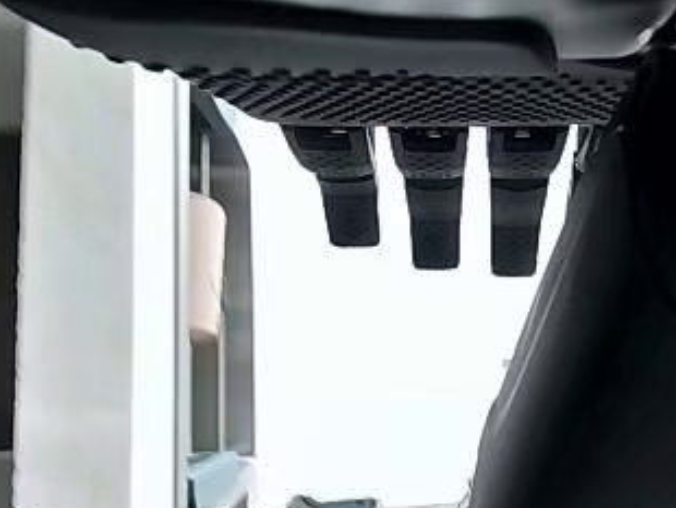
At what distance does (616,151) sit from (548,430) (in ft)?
0.094

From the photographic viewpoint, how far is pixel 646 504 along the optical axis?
2.41 inches

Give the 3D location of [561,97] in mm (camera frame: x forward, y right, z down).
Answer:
(75, 26, -19)

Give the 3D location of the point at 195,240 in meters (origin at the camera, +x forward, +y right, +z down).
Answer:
(0.533, -0.103, -0.010)

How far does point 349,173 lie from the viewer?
16.1 centimetres

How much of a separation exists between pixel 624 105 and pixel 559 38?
0.034 feet

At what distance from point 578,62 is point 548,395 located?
3.3cm

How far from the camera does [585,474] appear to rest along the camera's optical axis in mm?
62

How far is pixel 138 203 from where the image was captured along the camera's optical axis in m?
0.399

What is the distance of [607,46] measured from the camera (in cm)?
5.6

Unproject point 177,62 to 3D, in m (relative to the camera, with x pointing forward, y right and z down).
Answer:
(0.071, -0.015, -0.019)

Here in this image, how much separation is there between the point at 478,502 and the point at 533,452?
0.57 inches

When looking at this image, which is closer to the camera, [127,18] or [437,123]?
[127,18]

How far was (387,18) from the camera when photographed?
5.7cm

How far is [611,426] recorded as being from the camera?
59 millimetres

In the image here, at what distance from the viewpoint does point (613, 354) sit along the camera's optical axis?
5.6 centimetres

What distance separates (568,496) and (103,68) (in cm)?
39.4

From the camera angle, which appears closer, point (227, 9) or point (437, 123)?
point (227, 9)

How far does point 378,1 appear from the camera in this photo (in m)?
0.055

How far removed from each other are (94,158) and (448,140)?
30.4 cm
